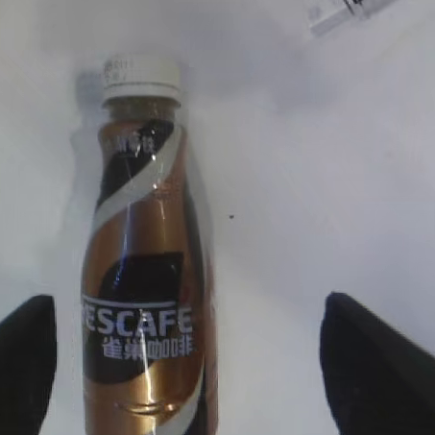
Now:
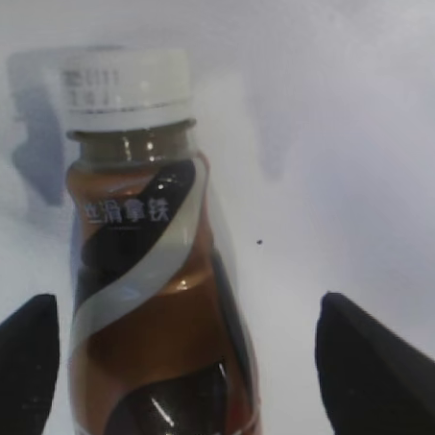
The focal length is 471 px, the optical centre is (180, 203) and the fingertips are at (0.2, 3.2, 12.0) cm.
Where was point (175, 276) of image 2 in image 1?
[154, 190]
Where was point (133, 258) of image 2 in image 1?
[129, 176]
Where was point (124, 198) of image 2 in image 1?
[128, 133]
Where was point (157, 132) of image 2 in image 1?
[153, 100]
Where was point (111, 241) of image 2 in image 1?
[119, 165]
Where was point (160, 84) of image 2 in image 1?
[157, 72]
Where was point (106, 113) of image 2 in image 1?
[123, 85]
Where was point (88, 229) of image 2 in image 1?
[107, 160]
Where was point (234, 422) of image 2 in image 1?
[186, 299]
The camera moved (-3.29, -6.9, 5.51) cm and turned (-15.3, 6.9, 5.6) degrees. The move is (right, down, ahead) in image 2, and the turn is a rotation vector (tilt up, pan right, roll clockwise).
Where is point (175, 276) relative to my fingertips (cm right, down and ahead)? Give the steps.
In image 1: (154, 190)
Lens distortion: small
Corrected for the turn = (154, 190) rotated by (15.3, -6.9, -5.6) degrees = (86, 65)
Disparity in y = 65 - 276 = -211 px
Pixels from centre = 65 - 203 = -138 px
Depth = (focal length · move down - pixels from centre · move ahead) / disparity = (471 · (-6.9) - (-138) · 5.51) / (-211) = (-3249.9 - (-760.38)) / (-211) = -2489.52 / (-211) = 11.8 cm
Right of the camera = (x - centre x) · depth / focal length = (175 - 180) · 11.8 / 471 = -0.1 cm
Down from the camera = (y - centre y) · depth / focal length = (276 - 203) · 11.8 / 471 = 1.8 cm
From the fingertips = (right, down, depth) - fingertips = (-0.1, 1.8, 11.8) - (0.2, 3.2, 12.0) = (-0.3, -1.4, -0.2) cm
Is that point where the fingertips would close? maybe
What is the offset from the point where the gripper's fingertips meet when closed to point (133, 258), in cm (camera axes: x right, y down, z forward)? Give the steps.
In image 1: (129, 176)
Lens distortion: small
Corrected for the turn = (129, 176) rotated by (15.3, -6.9, -5.6) degrees = (57, 51)
Disparity in y = 51 - 258 = -207 px
Pixels from centre = 51 - 203 = -152 px
Depth = (focal length · move down - pixels from centre · move ahead) / disparity = (471 · (-6.9) - (-152) · 5.51) / (-207) = (-3249.9 - (-837.52)) / (-207) = -2412.38 / (-207) = 11.7 cm
Right of the camera = (x - centre x) · depth / focal length = (133 - 180) · 11.7 / 471 = -1.2 cm
Down from the camera = (y - centre y) · depth / focal length = (258 - 203) · 11.7 / 471 = 1.4 cm
From the fingertips = (right, down, depth) - fingertips = (-1.2, 1.4, 11.7) - (0.2, 3.2, 12.0) = (-1.4, -1.8, -0.3) cm
Is that point where the fingertips would close? no
